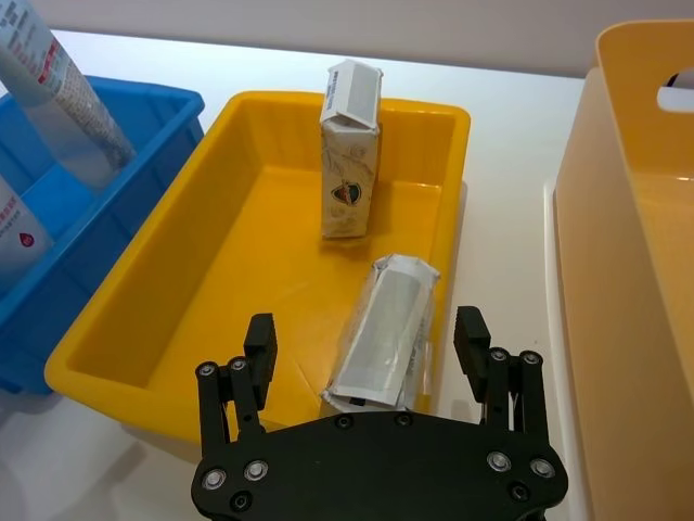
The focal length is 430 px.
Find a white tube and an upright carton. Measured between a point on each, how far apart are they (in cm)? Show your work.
White tube: pixel (54, 88), depth ≈ 26.7 cm
Upright carton: pixel (349, 163), depth ≈ 25.3 cm
Gap across the image ≈ 19.3 cm
Depth gap = 26.7 − 25.3 = 1.4 cm
Distance = √(gap across the image² + depth gap²) = √(19.3² + 1.4²) = 19.4 cm
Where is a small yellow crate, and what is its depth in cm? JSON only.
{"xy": [164, 284], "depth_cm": 26.3}
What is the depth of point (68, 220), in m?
0.355
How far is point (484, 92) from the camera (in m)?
0.422
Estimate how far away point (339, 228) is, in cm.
30.3
